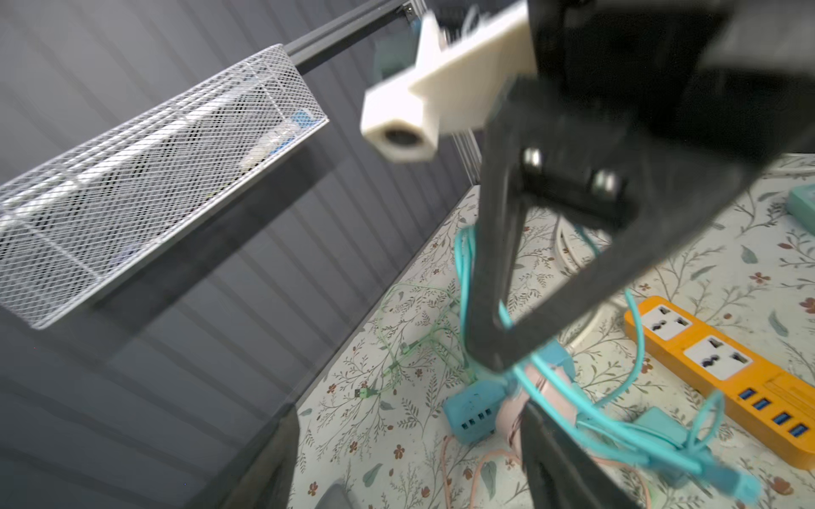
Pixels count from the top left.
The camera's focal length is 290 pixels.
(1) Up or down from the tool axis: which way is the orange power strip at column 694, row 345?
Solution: down
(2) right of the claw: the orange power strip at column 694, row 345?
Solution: yes
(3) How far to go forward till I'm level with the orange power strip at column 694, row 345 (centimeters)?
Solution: 15.3
